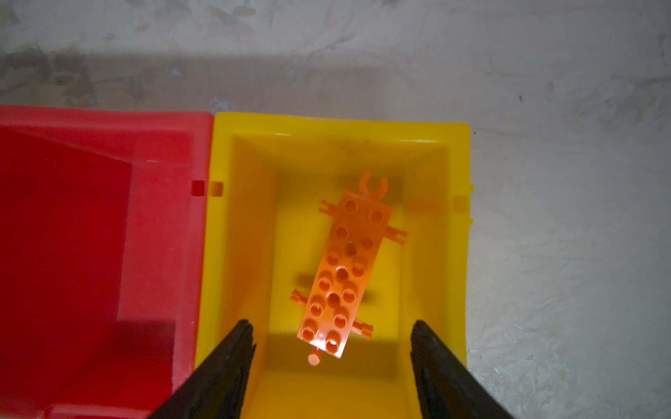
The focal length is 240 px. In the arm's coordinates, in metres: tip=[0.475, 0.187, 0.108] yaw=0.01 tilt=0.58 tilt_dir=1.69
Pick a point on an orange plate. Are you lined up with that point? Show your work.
Orange plate: at (342, 269)
Spot straight below the gripper: (334, 303)
Gap right in the picture ≈ 0.005 m
Gap up in the picture ≈ 0.020 m
Picture right, in the arm's axes = (cos(yaw), sin(yaw)) = (cos(0.01), sin(0.01)) = (1.000, 0.010)
Picture up, in the arm's axes = (-sin(yaw), cos(yaw)) = (-0.010, 1.000)
Move = gap right · picture right + gap up · picture up = 0.005 · (1.000, 0.010) + 0.020 · (-0.010, 1.000) = (0.005, 0.020) m
Goal = tip + move = (0.475, 0.187) + (0.005, 0.020) = (0.480, 0.207) m
Length of the move = √(0.005² + 0.020²) = 0.021 m
Lined up (within 0.02 m)? 0.021 ≥ 0.02, so no
